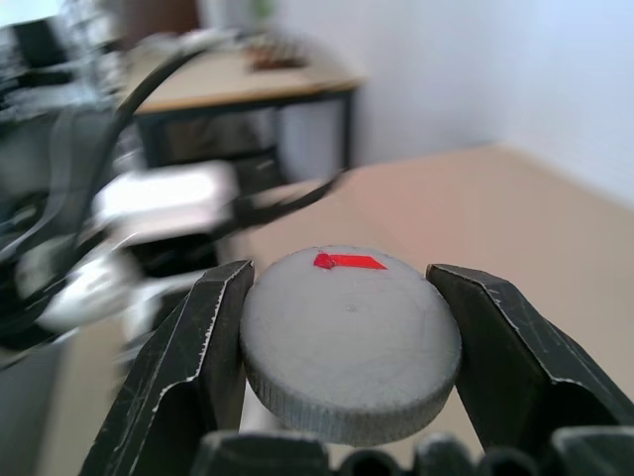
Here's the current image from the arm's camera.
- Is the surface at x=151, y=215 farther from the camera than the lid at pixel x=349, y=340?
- Yes.
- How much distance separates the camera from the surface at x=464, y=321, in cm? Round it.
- 8 cm.
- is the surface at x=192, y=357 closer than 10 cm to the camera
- Yes.
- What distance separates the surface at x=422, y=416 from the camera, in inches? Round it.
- 3 in.
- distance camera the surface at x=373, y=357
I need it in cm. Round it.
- 8 cm.
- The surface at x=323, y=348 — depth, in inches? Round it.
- 3 in.
